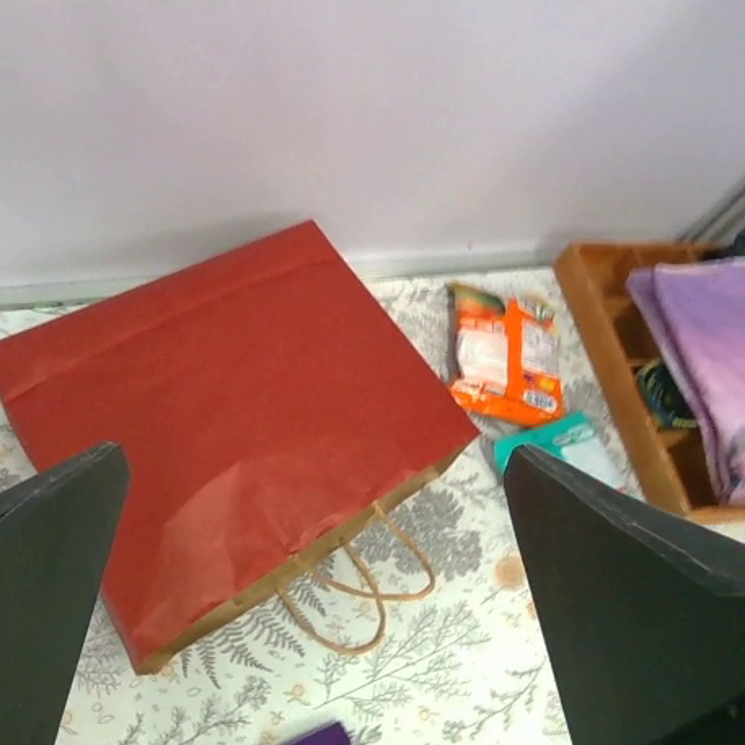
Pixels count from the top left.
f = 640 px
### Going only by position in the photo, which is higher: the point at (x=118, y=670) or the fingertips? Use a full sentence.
In the photo, the fingertips appear higher than the point at (x=118, y=670).

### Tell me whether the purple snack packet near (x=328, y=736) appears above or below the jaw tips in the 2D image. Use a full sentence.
The purple snack packet near (x=328, y=736) appears below the jaw tips in the 2D image.

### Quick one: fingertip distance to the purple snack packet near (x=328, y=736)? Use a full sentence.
Measured at the fingertips, my distance to the purple snack packet near (x=328, y=736) is 17.1 inches.

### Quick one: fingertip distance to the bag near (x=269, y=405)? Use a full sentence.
Measured at the fingertips, my distance to the bag near (x=269, y=405) is 13.6 inches.

